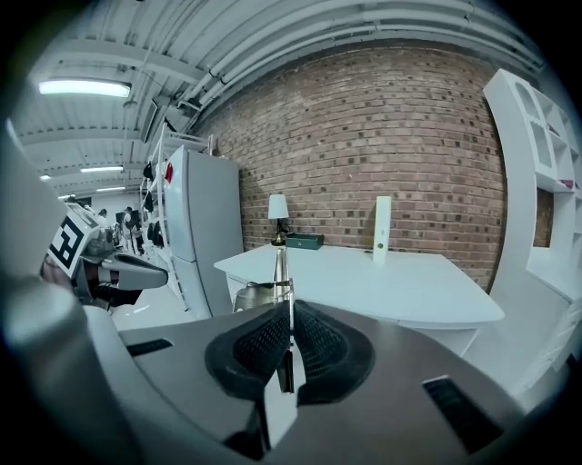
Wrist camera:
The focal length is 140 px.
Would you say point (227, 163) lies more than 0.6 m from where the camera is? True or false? True
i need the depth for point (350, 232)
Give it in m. 0.882 m
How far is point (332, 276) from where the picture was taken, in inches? 20.8 in
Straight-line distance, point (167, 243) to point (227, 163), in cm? 98.5 cm
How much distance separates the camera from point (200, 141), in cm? 138.0 cm
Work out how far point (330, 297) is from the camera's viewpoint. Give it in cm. 39.9 cm
